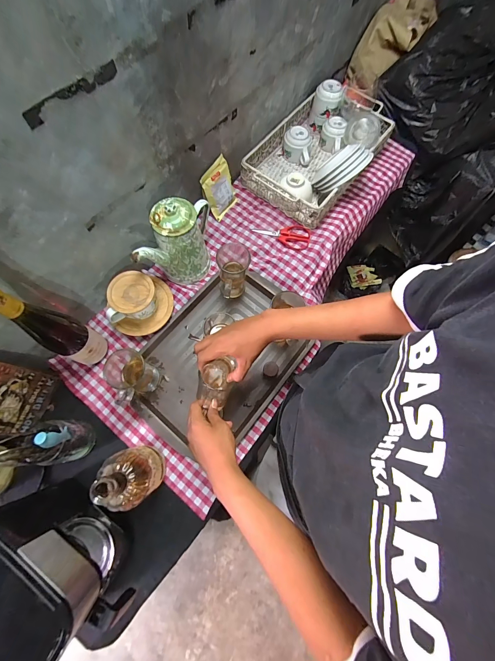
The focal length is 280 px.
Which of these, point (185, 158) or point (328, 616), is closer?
point (328, 616)

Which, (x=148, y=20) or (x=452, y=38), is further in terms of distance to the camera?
(x=452, y=38)

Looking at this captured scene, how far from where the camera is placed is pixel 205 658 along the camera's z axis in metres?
1.047

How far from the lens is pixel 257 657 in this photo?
105.7 cm

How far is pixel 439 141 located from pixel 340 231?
0.444 meters

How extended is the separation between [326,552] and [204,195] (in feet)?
2.343

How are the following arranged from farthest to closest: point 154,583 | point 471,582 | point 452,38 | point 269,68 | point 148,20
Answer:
1. point 452,38
2. point 269,68
3. point 154,583
4. point 148,20
5. point 471,582

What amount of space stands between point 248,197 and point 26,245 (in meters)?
0.549

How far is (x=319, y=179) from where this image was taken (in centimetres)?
73.4

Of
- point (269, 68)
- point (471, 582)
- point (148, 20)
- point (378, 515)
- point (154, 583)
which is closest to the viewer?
point (471, 582)

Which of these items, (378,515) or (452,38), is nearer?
(378,515)

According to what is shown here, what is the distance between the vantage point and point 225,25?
449mm

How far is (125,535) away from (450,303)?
704 mm

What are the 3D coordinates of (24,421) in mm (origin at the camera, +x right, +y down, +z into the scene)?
(-453, 179, 581)

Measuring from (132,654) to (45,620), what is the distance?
41.11 inches

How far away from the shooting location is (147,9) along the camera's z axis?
1.119 ft

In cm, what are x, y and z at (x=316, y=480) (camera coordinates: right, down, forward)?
(7.5, 16.1, 32.5)

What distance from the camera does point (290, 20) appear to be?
0.566 m

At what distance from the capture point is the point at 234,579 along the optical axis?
1.136m

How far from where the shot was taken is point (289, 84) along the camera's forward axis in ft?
2.365

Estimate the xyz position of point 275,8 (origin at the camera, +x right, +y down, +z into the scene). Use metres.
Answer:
(0.054, -0.629, 0.510)

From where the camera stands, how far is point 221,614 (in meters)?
1.089

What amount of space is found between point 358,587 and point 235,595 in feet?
3.910
